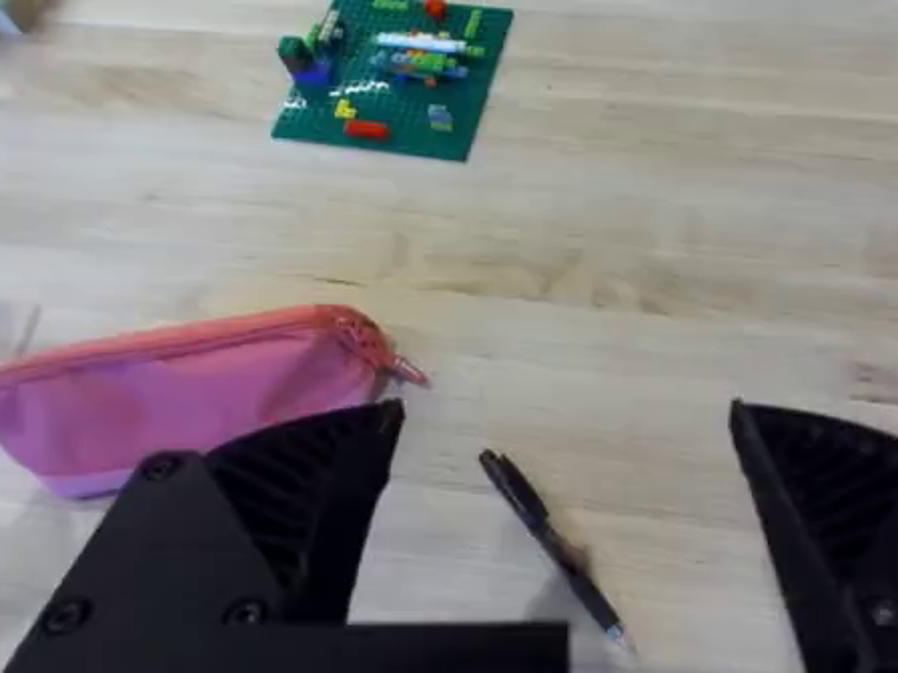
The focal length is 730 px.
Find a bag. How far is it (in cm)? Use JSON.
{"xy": [173, 391], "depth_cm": 41.1}
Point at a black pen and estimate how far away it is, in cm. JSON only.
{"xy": [552, 541], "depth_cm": 42.7}
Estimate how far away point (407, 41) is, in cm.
57.2
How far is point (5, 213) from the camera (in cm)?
56.5
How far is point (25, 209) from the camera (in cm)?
56.5
